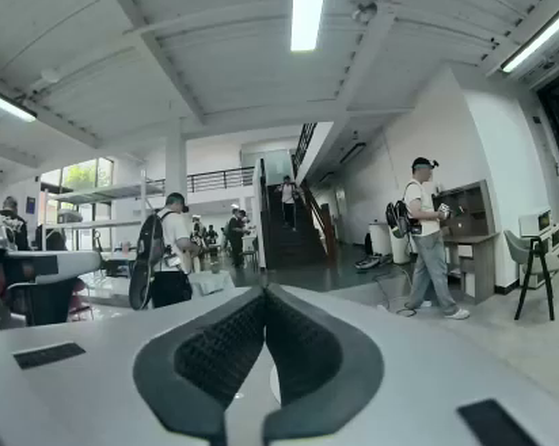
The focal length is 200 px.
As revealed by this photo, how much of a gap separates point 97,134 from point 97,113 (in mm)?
763

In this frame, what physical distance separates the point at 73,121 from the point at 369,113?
4.85 metres

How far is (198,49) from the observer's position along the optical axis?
156.0 cm

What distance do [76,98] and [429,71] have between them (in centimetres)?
506.1

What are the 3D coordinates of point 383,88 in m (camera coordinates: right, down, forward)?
(1.679, -2.020, 2.638)

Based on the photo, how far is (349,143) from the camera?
4.81 meters

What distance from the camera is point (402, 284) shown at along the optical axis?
2883mm

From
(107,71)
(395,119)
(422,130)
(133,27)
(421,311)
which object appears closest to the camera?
(133,27)

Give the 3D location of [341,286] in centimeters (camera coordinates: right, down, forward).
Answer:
(92.1, 96.6, 307.9)

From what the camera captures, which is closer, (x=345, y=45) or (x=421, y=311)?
(x=345, y=45)

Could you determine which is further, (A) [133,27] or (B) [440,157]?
(B) [440,157]

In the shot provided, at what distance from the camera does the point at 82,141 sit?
95.77 inches

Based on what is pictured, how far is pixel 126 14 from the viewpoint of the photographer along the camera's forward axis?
33.00 inches

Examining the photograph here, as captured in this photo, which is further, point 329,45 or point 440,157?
point 440,157

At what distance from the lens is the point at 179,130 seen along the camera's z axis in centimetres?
274.9

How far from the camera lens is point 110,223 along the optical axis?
2319 mm

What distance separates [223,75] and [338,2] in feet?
4.97

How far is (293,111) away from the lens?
2827mm

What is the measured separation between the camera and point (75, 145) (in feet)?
8.70

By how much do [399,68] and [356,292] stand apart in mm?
3195

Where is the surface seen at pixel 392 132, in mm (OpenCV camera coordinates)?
(2373, -1779, 3724)

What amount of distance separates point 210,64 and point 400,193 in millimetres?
4070

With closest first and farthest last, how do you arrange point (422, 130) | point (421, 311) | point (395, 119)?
point (421, 311), point (422, 130), point (395, 119)
